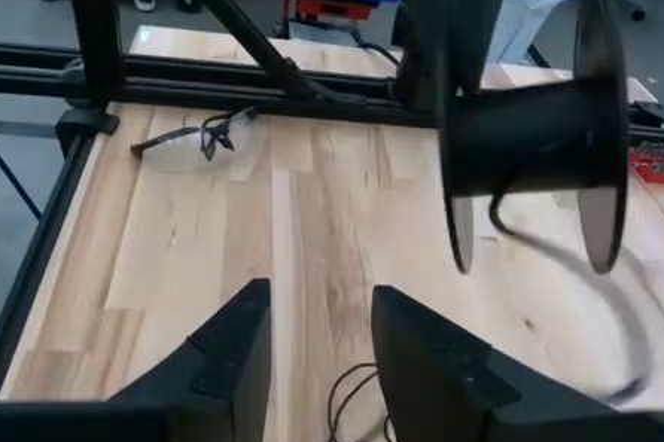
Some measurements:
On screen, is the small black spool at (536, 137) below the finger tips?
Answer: No.
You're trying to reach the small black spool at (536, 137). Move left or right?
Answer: Easy: right.
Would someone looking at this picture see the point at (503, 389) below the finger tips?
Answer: Yes.
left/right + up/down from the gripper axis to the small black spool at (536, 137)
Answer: It's 4.9 centimeters right and 3.5 centimeters up.
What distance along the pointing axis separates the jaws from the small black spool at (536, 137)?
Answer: About 1.4 centimeters.
